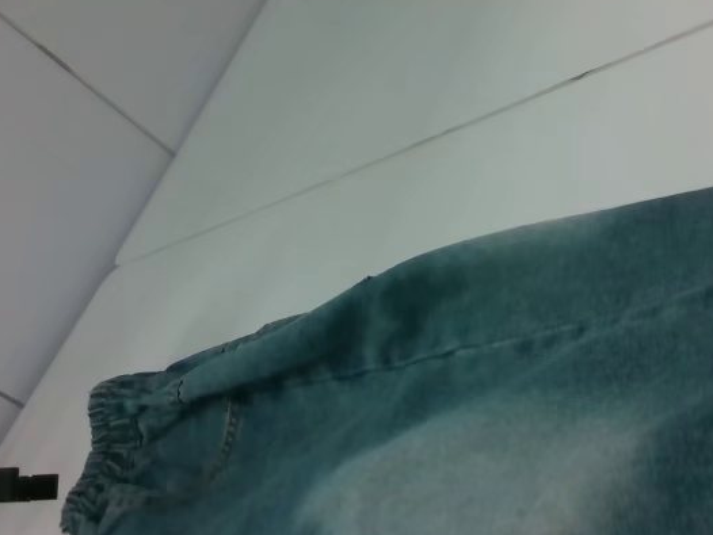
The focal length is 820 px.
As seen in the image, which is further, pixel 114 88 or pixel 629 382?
pixel 114 88

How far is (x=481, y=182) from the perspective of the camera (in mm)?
520

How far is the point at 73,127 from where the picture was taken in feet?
3.44

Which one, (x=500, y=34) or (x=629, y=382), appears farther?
(x=500, y=34)

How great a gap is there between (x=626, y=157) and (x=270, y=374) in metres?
0.24

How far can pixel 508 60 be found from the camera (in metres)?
0.59

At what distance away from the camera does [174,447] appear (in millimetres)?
561

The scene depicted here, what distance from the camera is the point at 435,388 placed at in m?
0.41

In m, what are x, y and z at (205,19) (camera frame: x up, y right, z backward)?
(0.361, -0.220, -1.190)

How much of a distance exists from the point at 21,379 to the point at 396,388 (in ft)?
2.24

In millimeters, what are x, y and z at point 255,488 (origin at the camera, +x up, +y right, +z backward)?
(-121, -55, -453)

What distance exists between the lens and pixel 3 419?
0.95 metres

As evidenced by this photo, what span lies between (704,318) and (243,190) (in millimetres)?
587

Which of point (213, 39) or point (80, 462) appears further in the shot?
point (213, 39)

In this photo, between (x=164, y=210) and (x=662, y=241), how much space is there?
75.0cm

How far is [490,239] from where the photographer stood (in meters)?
0.41

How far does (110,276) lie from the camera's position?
3.298 feet
